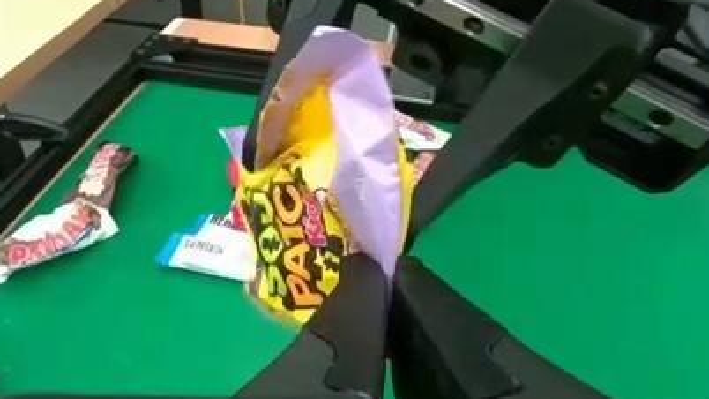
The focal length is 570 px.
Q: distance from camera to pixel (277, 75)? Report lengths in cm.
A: 14.1
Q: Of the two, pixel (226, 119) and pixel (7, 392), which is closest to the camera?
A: pixel (7, 392)
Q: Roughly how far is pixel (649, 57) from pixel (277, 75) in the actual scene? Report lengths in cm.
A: 9.6
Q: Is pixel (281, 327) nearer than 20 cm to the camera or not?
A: nope
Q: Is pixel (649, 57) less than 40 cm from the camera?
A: yep
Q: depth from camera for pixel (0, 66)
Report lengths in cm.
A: 60.5
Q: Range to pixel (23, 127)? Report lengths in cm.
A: 50.5
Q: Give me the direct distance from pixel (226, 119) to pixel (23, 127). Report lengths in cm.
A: 19.0
